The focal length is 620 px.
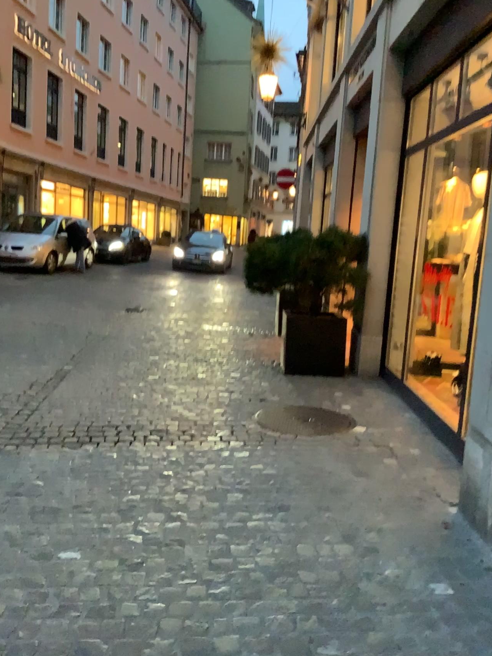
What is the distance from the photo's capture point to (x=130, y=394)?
4949 mm

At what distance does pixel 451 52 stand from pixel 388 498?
125 inches

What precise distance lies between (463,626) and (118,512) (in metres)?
1.55

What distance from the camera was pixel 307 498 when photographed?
124 inches

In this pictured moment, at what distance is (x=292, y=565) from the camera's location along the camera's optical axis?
250cm

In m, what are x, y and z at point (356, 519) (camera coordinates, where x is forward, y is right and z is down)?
(2.95, 0.52, 0.91)

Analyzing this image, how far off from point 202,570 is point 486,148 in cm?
288

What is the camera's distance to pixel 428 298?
15.7ft

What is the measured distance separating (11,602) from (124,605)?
393 mm

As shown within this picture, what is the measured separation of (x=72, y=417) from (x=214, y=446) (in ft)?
3.66

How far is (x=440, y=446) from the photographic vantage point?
4.07 meters

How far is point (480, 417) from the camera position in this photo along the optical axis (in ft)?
9.53

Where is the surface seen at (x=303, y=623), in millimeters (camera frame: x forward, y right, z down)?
(2136, 198, 1009)

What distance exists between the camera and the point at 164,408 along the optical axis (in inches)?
182

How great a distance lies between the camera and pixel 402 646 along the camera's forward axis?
2033 millimetres

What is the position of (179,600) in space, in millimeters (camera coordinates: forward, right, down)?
(2235, -239, 974)

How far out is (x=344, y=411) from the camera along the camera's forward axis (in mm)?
4712

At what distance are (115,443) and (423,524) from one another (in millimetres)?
1900
